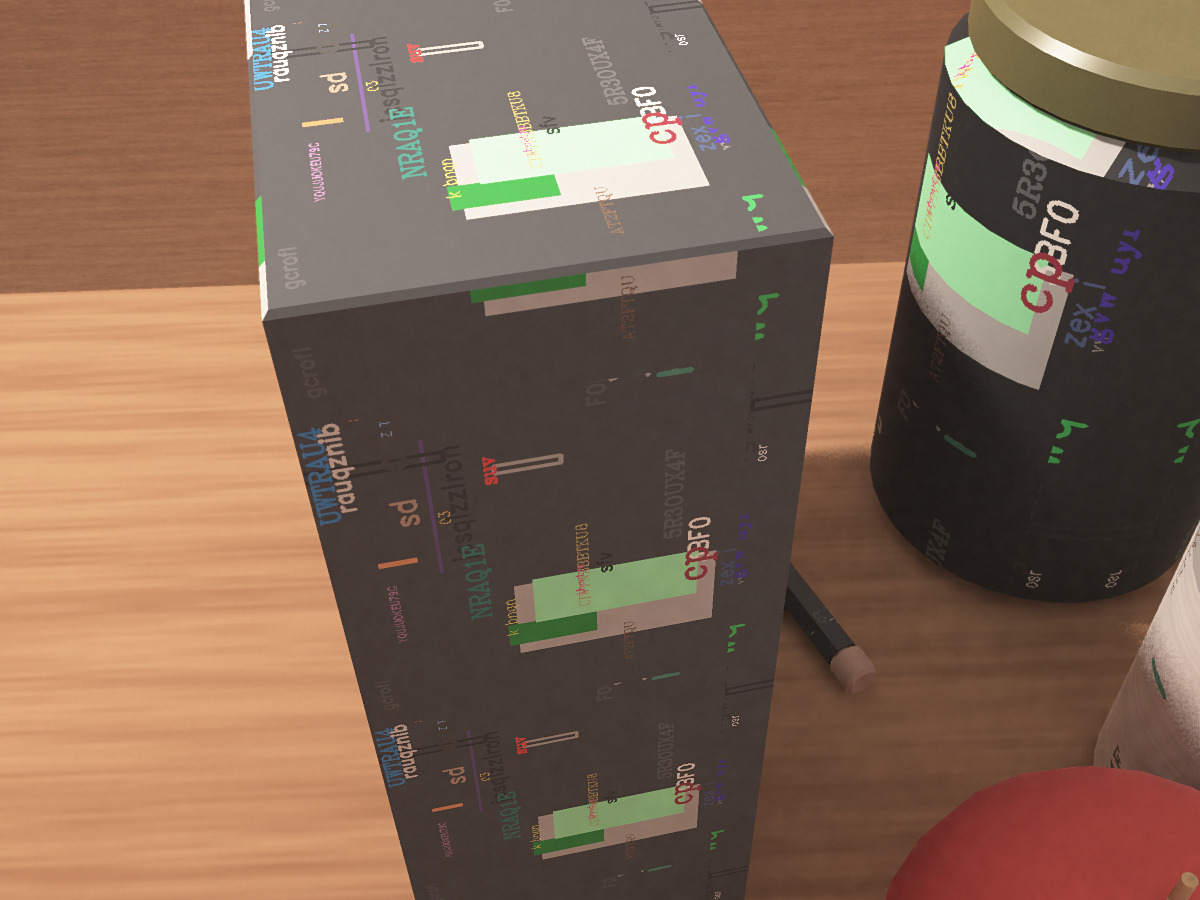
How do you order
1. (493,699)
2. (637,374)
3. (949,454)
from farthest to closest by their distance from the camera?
(949,454) > (493,699) > (637,374)

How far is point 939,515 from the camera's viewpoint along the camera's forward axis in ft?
1.101

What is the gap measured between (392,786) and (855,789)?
0.464 ft

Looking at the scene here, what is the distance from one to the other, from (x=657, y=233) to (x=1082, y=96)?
5.53 inches

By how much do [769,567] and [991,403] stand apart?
13.7 cm

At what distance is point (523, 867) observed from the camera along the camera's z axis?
23.2 cm

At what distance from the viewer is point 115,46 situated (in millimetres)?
2370

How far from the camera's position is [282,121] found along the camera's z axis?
0.161 m

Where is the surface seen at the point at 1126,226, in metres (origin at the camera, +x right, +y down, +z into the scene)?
(0.103, -0.044, 0.256)

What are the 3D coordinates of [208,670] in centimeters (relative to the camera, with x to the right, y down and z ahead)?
(-10.0, 5.6, 33.4)

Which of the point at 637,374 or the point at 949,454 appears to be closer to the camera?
the point at 637,374

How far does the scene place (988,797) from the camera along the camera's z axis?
0.238m

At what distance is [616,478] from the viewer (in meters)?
0.165

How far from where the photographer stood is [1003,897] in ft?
0.705

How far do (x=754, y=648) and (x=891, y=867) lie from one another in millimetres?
122

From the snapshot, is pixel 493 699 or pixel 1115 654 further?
pixel 1115 654

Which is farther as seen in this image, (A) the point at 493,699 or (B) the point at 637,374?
(A) the point at 493,699

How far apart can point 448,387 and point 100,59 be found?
245.7cm

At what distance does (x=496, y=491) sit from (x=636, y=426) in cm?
1.9

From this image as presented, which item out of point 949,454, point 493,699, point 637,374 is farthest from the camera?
point 949,454

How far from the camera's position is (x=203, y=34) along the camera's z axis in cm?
239.5

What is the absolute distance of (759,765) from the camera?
0.224m

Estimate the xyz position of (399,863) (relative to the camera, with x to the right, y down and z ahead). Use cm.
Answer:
(-4.5, 9.3, 29.7)
